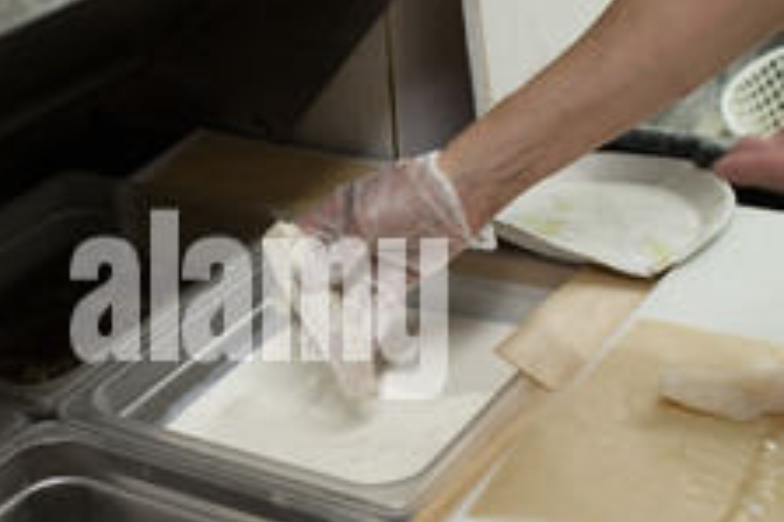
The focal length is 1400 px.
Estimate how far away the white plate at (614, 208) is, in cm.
167.2
